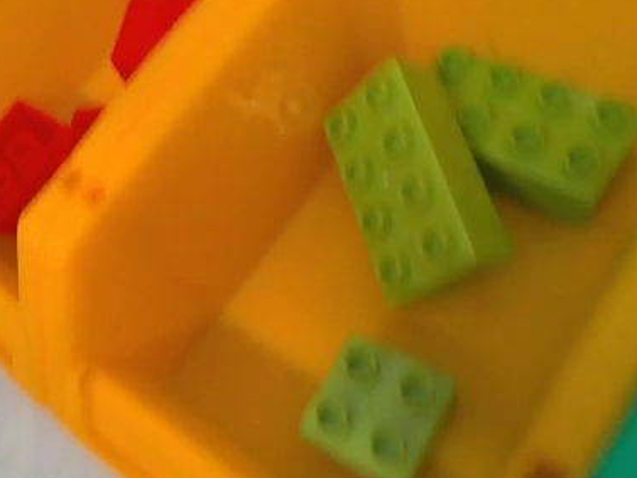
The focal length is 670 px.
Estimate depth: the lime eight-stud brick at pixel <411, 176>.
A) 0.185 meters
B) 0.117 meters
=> A
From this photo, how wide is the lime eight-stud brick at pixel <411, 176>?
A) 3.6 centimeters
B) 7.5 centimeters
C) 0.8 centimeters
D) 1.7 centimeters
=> A
